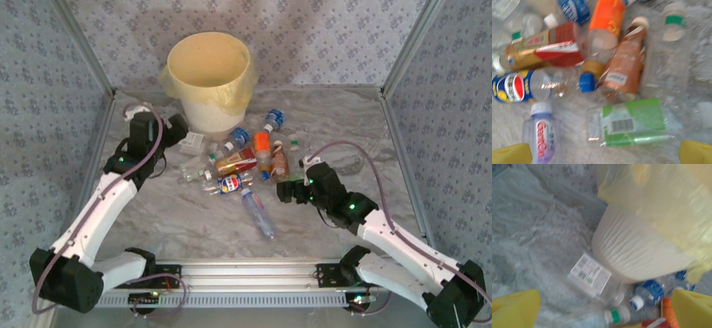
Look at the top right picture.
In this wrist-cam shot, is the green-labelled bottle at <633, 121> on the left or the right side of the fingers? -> right
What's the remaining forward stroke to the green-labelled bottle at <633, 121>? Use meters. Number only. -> 0.078
